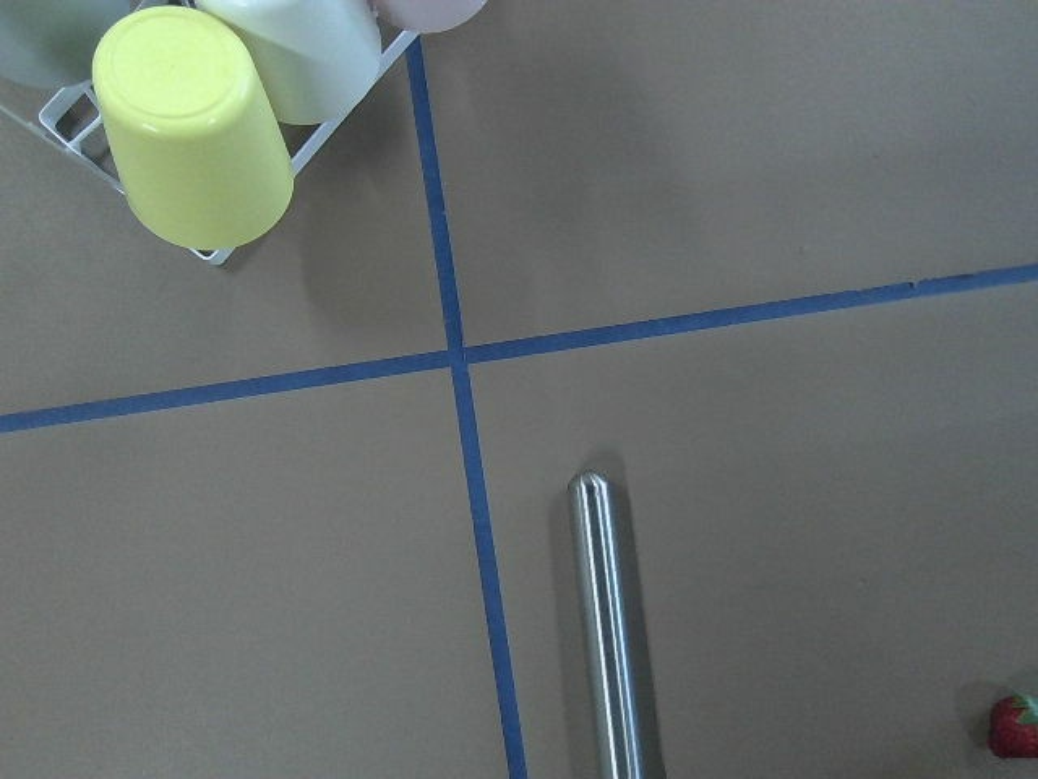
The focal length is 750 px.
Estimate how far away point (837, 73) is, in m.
0.442
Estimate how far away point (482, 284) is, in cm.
43.0
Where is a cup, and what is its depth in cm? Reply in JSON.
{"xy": [315, 49], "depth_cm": 31.4}
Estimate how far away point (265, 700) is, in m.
0.412
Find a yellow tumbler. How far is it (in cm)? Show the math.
Position in the image: (200, 154)
Edge pixels: (113, 155), (266, 100)
Apparent span = √((266 - 113)² + (155 - 100)²) = 163 px
Physical span ≈ 6.3 cm
Distance from the camera = focal length × physical span / apparent span = 750 × 6.3 / 163 = 29.0 cm
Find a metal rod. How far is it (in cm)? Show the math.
Position in the image: (600, 576)
Edge pixels: (584, 628), (626, 624)
Apparent span = √((626 - 584)² + (628 - 624)²) = 42 px
Physical span ≈ 2.2 cm
Distance from the camera = focal length × physical span / apparent span = 750 × 2.2 / 42 = 39.3 cm
